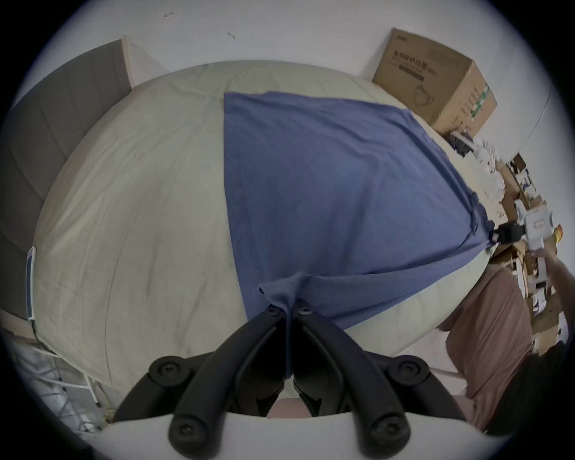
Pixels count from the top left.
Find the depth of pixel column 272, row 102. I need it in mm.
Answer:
The camera is 276 mm from pixel column 272, row 102.
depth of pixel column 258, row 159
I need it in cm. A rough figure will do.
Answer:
About 21 cm from the camera.
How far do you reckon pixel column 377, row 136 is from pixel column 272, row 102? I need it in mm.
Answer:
The distance is about 229 mm.
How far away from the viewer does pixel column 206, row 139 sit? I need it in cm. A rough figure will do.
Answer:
21 cm.
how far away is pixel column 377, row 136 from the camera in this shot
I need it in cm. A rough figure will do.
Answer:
Around 30 cm.
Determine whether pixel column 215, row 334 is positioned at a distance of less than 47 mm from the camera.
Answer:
no
